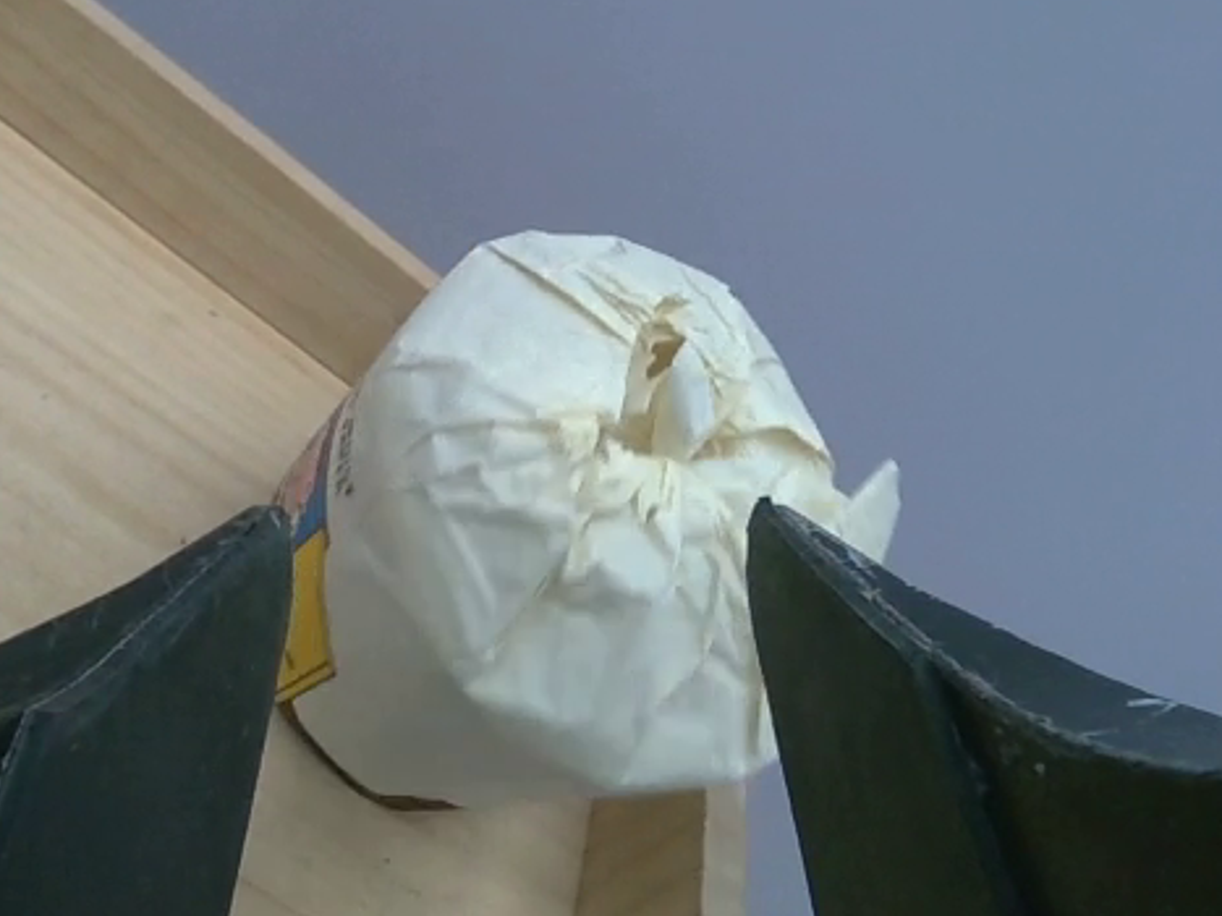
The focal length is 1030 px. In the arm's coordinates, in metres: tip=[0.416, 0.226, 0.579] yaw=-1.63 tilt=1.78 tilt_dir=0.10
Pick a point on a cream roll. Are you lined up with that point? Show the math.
Cream roll: at (558, 430)
Spot straight below the gripper: (116, 910)
Offset right in the image ~ 0.024 m
Offset up in the image ~ 0.057 m
Image right, in the arm's axes = (cos(yaw), sin(yaw)) = (cos(-1.63), sin(-1.63)) = (-0.059, -0.998)
Image up, in the arm's axes = (-sin(yaw), cos(yaw)) = (0.998, -0.059)
Move = offset right * image right + offset up * image up = 0.024 * (-0.059, -0.998) + 0.057 * (0.998, -0.059) = (0.055, -0.027) m
New position = tip + move = (0.416, 0.226) + (0.055, -0.027) = (0.471, 0.199) m
Length of the move = sqrt(0.055**2 + (-0.027)**2) = 0.061 m
Lined up (within 0.02 m)? 0.061 >= 0.02, so no
